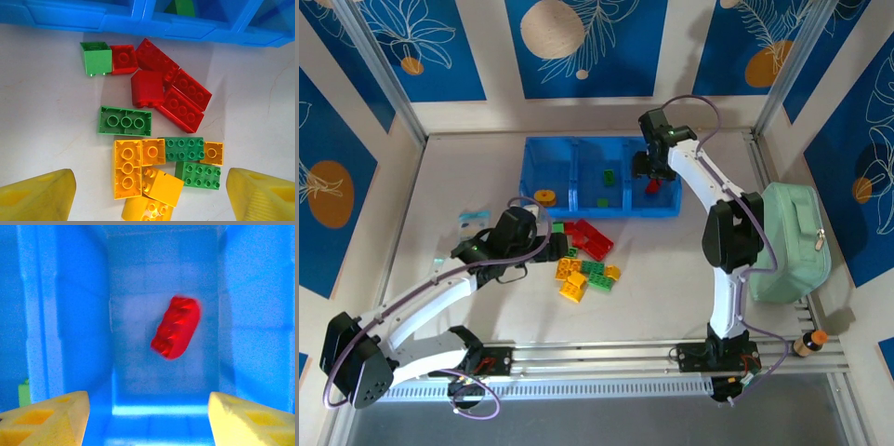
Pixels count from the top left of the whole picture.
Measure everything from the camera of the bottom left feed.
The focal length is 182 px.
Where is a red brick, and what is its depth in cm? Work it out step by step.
Location: (176, 327)
Edges: (162, 320), (193, 334)
Span in the image = √((193 − 162)² + (334 − 320)²) = 34 px
Physical span ≈ 3.5 cm
Distance = focal length × physical span / span in the image = 182 × 3.5 / 34 = 18.7 cm
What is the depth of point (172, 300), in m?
0.192
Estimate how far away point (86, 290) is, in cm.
14.7
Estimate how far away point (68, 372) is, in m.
0.115
